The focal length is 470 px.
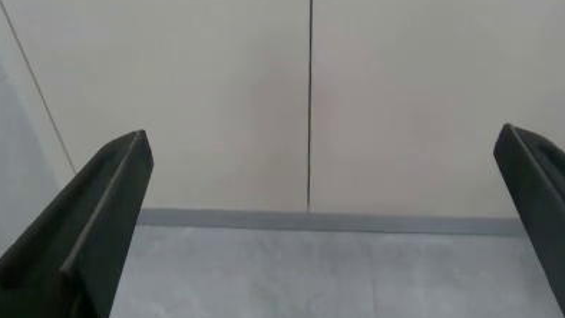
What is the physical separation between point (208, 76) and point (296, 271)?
443 millimetres

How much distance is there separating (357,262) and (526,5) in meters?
0.558

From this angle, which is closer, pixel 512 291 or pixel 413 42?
pixel 413 42

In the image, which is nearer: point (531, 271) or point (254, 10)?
point (254, 10)

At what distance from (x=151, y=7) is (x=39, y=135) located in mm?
317

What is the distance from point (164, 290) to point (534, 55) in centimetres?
74.5

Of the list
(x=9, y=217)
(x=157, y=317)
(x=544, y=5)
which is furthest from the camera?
(x=157, y=317)

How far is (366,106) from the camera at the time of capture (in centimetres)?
69.4

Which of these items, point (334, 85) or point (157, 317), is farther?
point (157, 317)

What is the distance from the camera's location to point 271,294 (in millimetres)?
882

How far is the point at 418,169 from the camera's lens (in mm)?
784

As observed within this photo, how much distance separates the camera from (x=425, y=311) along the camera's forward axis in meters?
0.840

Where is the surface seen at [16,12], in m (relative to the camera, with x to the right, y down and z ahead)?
(-0.348, -0.193, 0.611)

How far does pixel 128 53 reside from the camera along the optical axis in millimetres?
649

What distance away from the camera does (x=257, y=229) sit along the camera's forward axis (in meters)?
0.993

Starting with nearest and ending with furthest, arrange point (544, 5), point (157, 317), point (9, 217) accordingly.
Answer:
1. point (544, 5)
2. point (9, 217)
3. point (157, 317)

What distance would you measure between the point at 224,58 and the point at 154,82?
11.5 cm

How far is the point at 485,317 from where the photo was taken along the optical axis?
2.707 feet

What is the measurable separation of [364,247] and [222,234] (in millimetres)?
299

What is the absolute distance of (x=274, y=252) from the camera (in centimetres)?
95.6

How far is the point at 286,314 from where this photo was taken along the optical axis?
2.789ft

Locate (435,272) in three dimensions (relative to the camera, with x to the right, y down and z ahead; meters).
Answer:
(0.299, 0.223, 0.898)

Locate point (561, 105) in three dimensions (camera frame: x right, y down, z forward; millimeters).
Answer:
(411, -80, 672)
